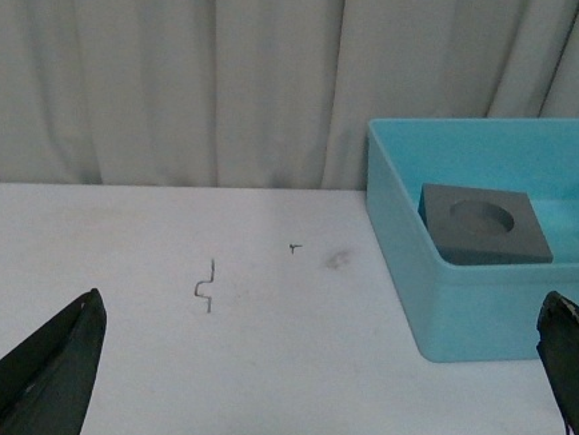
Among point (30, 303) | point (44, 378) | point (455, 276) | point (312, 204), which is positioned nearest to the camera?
point (44, 378)

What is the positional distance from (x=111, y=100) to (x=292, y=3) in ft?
0.687

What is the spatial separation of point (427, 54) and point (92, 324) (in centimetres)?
48.6

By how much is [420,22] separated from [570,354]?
1.487 feet

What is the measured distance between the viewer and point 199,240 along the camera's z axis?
1.755ft

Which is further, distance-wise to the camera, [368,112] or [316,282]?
[368,112]

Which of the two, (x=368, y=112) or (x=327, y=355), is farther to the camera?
(x=368, y=112)

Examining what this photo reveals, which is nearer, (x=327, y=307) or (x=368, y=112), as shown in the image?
(x=327, y=307)

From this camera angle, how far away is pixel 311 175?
61.2 centimetres

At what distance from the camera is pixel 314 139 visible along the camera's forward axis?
0.580 metres

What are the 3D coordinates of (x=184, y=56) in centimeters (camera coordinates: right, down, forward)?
(-10.4, -15.9, 51.3)

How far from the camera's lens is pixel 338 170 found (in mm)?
604

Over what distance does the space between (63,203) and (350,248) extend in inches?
12.54

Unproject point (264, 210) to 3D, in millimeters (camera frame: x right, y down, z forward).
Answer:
(-27, -9, 583)

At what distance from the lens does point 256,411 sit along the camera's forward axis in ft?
1.254

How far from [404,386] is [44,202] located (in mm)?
422

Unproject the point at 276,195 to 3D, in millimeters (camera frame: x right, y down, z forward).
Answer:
(-15, -26, 609)

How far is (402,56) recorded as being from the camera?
513 millimetres

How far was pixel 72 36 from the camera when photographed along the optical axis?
19.83 inches

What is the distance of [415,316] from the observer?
0.431 meters

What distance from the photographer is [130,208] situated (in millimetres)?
576

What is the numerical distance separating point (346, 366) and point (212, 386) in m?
0.103

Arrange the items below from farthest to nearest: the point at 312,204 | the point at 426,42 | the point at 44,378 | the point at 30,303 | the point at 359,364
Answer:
the point at 312,204 > the point at 426,42 > the point at 30,303 > the point at 359,364 > the point at 44,378
